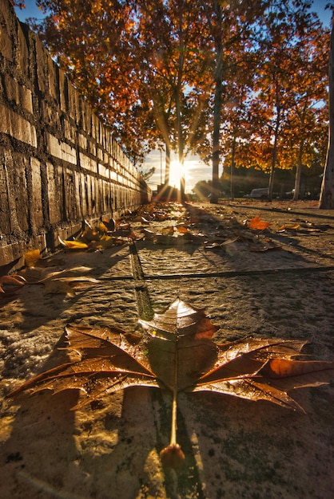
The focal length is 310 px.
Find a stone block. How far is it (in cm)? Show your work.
Pixel: (36, 194)
Endpoints: (34, 158), (37, 228)
Span in pixels = sqrt((37 - 34)**2 + (228 - 158)**2) = 70 px
True span ~ 20.0 cm
Distance = focal length * true span / span in pixels = 310 * 20.0 / 70 = 88.6 cm
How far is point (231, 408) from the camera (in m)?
0.34
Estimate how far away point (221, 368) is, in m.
0.37
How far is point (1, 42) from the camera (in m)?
0.72
